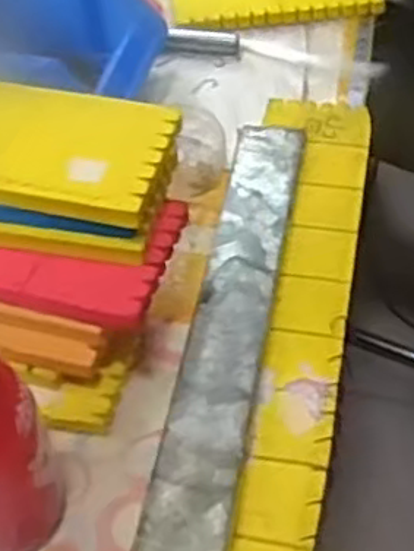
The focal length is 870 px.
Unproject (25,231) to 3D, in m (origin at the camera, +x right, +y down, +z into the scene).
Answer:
(-0.091, -0.022, 0.438)

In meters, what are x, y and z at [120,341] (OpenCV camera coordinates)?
(-0.046, 0.034, 0.469)

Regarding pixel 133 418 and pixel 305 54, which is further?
pixel 305 54

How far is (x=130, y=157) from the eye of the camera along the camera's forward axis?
0.43 m

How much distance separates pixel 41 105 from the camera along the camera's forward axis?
0.46 metres

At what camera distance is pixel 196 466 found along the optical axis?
41.5 centimetres

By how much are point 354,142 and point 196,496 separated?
0.26 m

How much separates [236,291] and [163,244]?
5.2 cm

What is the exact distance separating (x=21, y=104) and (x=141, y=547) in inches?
8.98

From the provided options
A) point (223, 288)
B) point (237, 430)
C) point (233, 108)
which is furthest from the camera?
point (233, 108)

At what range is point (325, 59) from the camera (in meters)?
0.63

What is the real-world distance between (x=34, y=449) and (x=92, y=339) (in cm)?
7.5

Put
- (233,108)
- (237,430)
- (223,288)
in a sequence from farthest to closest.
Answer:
(233,108) > (223,288) > (237,430)

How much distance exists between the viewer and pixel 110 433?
0.45m

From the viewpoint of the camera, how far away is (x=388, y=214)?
1426mm

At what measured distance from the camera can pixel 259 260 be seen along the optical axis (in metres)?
0.49

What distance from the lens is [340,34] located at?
64.2 centimetres

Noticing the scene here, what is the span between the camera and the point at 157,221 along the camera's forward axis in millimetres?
450

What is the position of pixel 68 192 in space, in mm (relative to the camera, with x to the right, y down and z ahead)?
(-67, -40, 419)

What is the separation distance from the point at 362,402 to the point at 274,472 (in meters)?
0.94

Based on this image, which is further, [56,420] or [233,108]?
[233,108]

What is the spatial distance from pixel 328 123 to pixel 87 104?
0.18 metres
